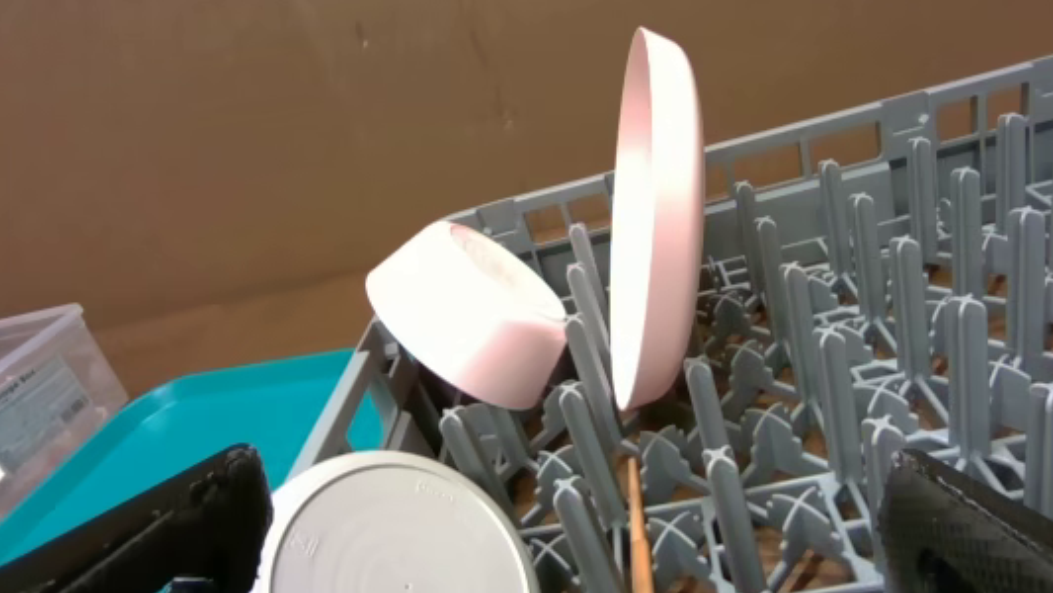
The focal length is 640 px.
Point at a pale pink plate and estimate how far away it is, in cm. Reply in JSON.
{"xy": [658, 200], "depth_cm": 23.3}
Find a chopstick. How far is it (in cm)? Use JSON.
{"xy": [641, 546], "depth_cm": 26.5}
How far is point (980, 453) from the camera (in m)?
0.265
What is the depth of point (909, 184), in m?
0.410
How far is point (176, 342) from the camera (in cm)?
68.2
